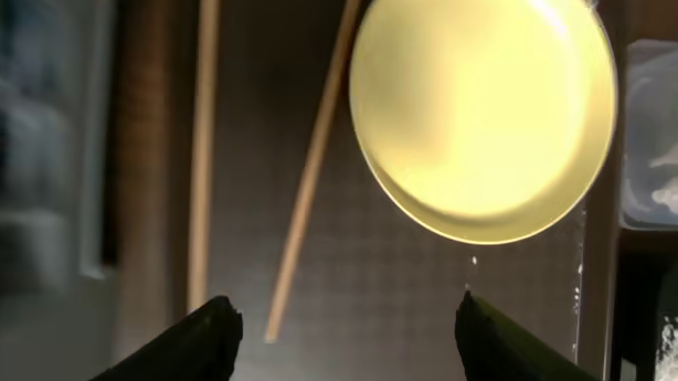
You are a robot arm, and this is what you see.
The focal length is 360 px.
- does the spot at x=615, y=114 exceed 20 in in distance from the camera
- no
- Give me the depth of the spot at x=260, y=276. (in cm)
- The spot at x=260, y=276 sits about 21.9 cm away.
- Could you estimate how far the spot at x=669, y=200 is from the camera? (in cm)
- Looks like 25.5 cm.
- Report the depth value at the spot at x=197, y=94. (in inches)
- Approximately 8.1 in.
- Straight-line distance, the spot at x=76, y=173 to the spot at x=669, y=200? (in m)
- I'd say 0.370 m.
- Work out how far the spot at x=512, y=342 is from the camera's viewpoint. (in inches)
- 2.7 in or so.
